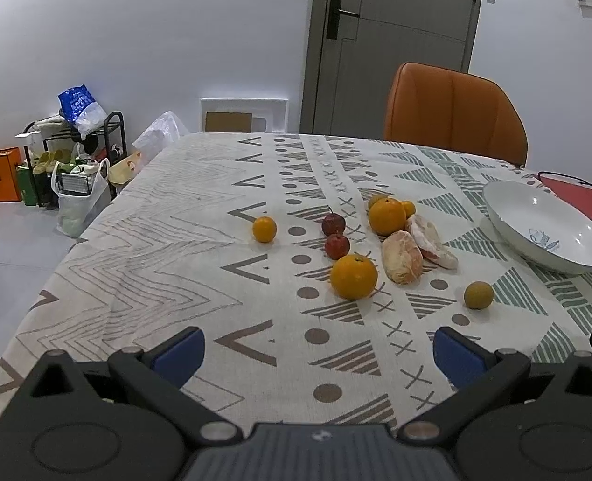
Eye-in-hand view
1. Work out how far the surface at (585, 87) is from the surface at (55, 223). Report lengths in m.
Close to 2.558 metres.
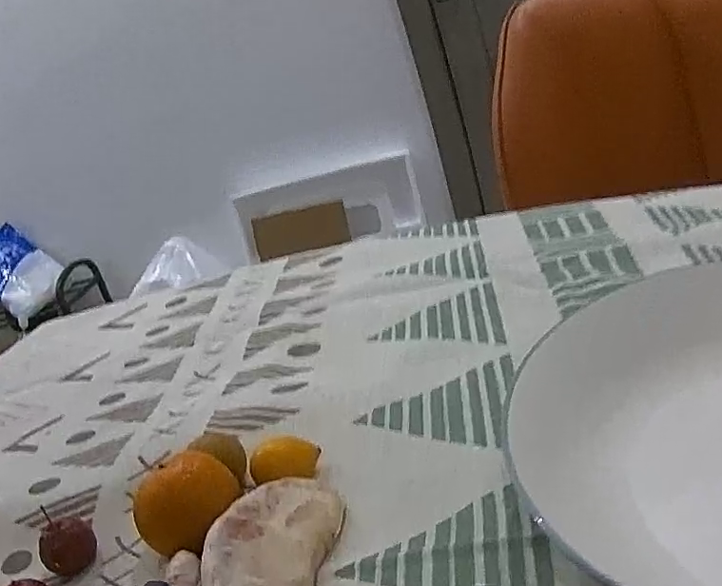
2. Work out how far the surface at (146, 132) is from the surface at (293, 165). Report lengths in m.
Close to 0.410 metres.
